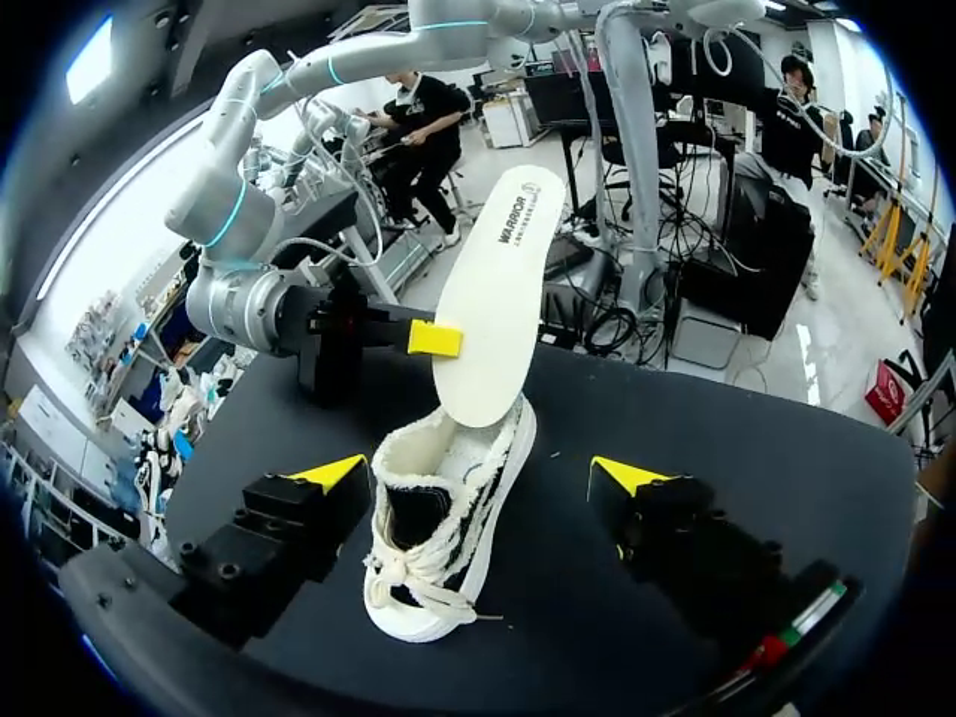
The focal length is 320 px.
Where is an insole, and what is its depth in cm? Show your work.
Location: (493, 299)
Endpoints: (445, 285), (541, 304)
Size in pixels = sqrt((541 - 445)^2 + (304 - 285)^2) = 98 px
Real size ≈ 7.9 cm
Depth = focal length * real size / size in pixels = 320 * 7.9 / 98 = 25.8 cm
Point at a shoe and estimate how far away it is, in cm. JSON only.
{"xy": [447, 522], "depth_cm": 17.9}
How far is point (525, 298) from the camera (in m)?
0.237
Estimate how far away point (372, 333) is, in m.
0.257
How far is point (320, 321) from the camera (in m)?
0.233
